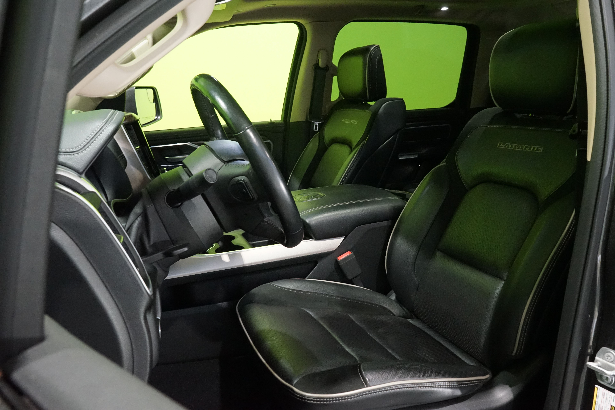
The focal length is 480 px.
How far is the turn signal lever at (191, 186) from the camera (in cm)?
80.7
